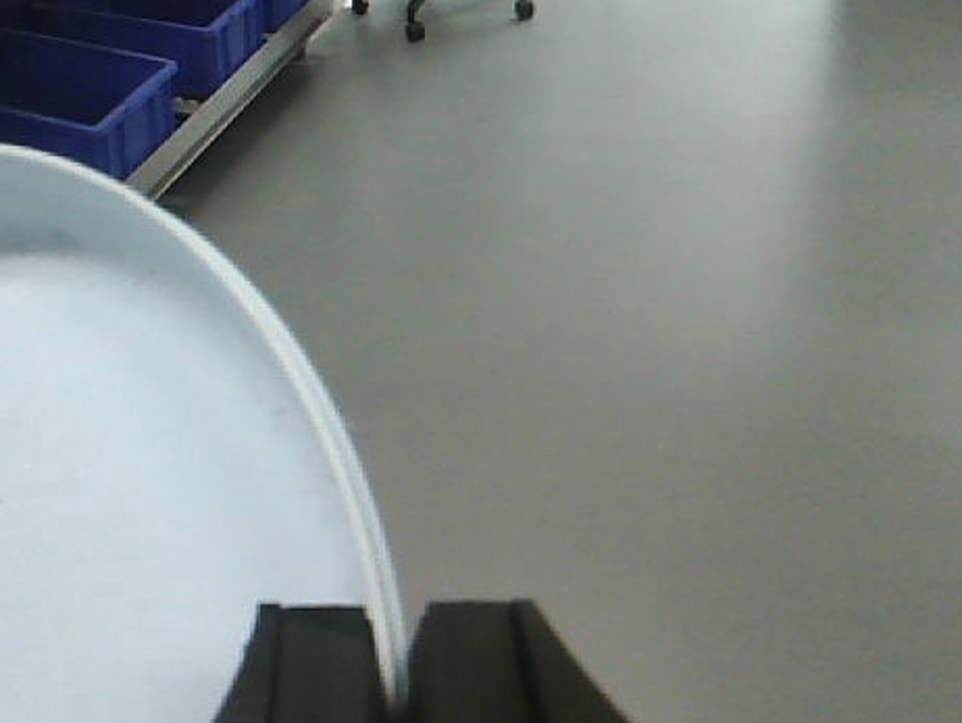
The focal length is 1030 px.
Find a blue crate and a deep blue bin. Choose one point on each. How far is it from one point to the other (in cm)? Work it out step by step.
Blue crate: pixel (180, 3), depth ≈ 269.3 cm
Deep blue bin: pixel (88, 103), depth ≈ 235.3 cm
Difference in the image plane ≈ 38.3 cm
Depth difference = 269.3 - 235.3 = 34.0 cm
Straight-line distance = sqrt(difference in the image plane^2 + depth difference^2) = sqrt(38.3^2 + 34.0^2) = 51.2 cm
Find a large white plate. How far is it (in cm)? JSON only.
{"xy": [32, 446], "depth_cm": 18.9}
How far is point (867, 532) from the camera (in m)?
1.402
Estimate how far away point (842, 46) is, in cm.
266.8
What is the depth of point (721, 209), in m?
2.127
